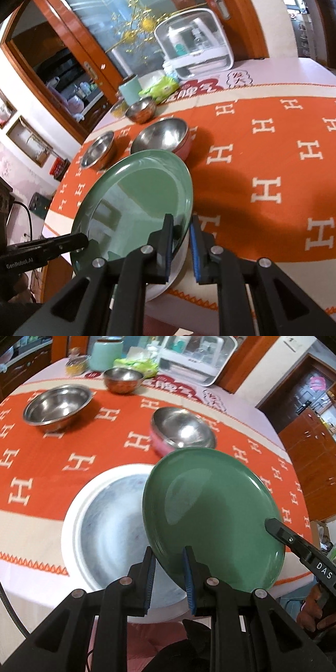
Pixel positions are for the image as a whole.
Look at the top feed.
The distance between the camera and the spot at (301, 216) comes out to 14.7 cm.
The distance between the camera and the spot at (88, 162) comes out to 48.5 cm.
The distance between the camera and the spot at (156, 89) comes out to 53.3 cm.
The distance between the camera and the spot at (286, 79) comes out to 33.2 cm.
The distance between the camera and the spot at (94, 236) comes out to 17.7 cm.
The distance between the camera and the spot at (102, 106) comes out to 167.9 cm.
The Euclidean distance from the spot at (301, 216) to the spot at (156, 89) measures 57.1 cm.
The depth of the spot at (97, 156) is 50.8 cm.
